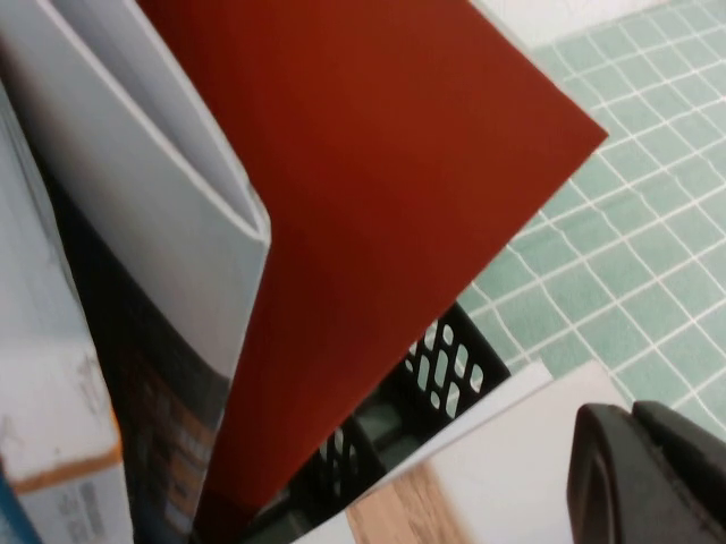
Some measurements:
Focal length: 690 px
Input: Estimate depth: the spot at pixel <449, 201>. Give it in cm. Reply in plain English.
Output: The estimated depth of the spot at pixel <449, 201> from the camera is 19.6 cm.
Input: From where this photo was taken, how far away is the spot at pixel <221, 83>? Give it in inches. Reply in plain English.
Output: The camera sees the spot at pixel <221, 83> at a depth of 8.8 in.
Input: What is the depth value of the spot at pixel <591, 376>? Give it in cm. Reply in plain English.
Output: The spot at pixel <591, 376> sits 33.8 cm from the camera.
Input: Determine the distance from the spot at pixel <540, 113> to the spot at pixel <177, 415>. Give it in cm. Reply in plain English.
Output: The segment joining the spot at pixel <540, 113> and the spot at pixel <177, 415> has a length of 12.3 cm.
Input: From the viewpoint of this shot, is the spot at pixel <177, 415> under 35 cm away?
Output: yes
